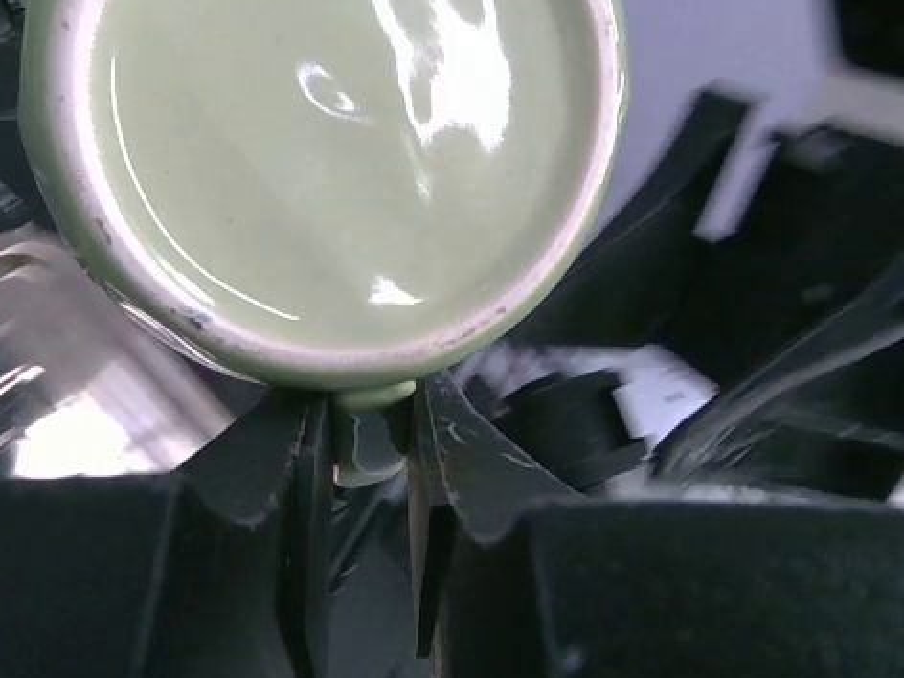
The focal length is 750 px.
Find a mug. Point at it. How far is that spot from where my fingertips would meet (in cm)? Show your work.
Where the fingertips would meet: pixel (376, 364), depth ≈ 14.9 cm
Mug: pixel (326, 54), depth ≈ 8.9 cm
Ahead = object depth - fingertip depth = 8.9 - 14.9 = -6.0 cm
Right of the fingertips ≈ -0.5 cm
Down from the fingertips ≈ -4.5 cm
Straight-line distance = √(ahead² + right² + down²) = √((-6.0)² + (-0.5)² + (-4.5)²) = 7.5 cm
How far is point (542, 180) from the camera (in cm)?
9.9
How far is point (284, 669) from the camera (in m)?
0.070
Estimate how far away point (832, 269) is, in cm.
23.0
